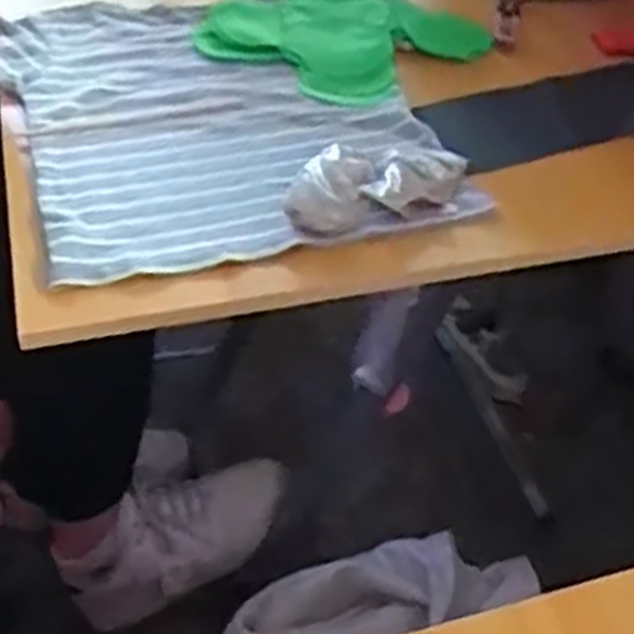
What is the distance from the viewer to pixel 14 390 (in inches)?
36.44

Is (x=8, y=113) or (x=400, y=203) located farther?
(x=8, y=113)

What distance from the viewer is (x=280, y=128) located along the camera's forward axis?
798mm

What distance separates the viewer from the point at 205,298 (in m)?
0.634

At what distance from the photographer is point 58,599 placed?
0.772m

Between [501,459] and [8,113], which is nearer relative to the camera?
[8,113]

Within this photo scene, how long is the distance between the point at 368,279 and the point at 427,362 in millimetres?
329

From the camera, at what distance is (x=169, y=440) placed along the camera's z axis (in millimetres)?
1273

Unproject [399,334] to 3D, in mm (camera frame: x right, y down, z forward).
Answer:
(75, 15, 916)

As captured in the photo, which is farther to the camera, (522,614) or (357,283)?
(357,283)

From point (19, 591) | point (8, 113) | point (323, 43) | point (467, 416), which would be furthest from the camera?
point (467, 416)

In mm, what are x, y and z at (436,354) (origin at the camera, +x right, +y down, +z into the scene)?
(115, 36, 970)

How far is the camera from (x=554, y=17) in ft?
3.452

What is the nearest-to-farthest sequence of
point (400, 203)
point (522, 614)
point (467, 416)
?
point (522, 614) < point (400, 203) < point (467, 416)

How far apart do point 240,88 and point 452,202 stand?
0.781 feet

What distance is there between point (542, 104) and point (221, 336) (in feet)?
2.051

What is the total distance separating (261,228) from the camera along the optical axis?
68.6 centimetres

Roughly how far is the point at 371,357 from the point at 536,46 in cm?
36.7

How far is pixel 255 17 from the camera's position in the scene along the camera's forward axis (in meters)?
1.015

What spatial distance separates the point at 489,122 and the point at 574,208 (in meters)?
0.156

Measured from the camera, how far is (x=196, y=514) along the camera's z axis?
104.2 centimetres

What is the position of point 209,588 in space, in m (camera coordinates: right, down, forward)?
(-0.107, 0.273, 1.033)

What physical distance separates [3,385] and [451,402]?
495mm
